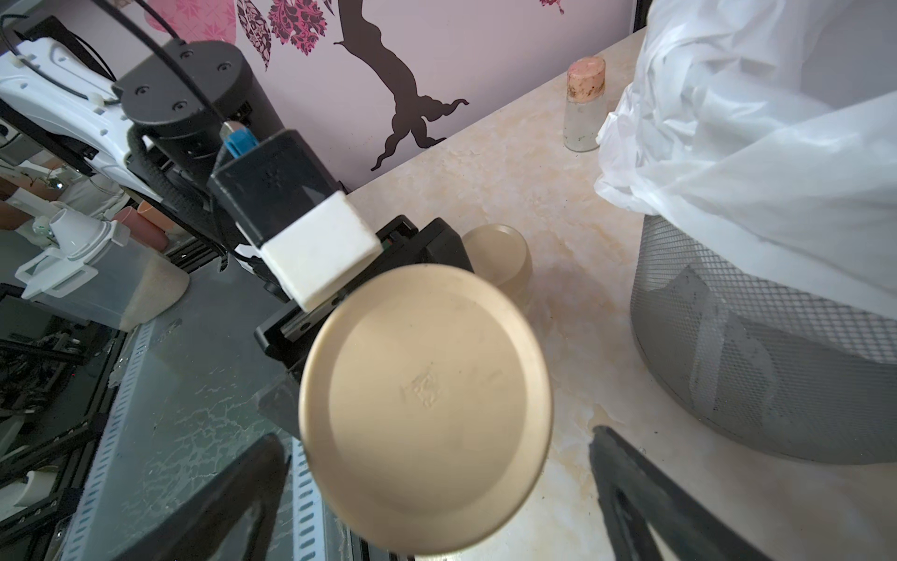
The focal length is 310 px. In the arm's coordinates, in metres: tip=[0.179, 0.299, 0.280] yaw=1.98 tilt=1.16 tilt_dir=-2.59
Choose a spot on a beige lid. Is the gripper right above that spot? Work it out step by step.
Beige lid: pixel (425, 394)
Spot straight below the gripper: (449, 456)
Gap right in the picture ≈ -0.007 m
Gap up in the picture ≈ 0.018 m
Picture right, in the arm's axes = (cos(yaw), sin(yaw)) = (cos(1.98), sin(1.98)) = (-0.398, 0.917)
Picture up, in the arm's axes = (-sin(yaw), cos(yaw)) = (-0.917, -0.398)
Move = gap right × picture right + gap up × picture up = -0.007 × (-0.398, 0.917) + 0.018 × (-0.917, -0.398) = (-0.014, -0.014) m
Target = tip + move = (0.179, 0.299) + (-0.014, -0.014) = (0.165, 0.285) m
Length of the move = √((-0.014)² + (-0.014)²) = 0.01980 m
Lined up (within 0.02 m)? 0.01980 < 0.02, so yes
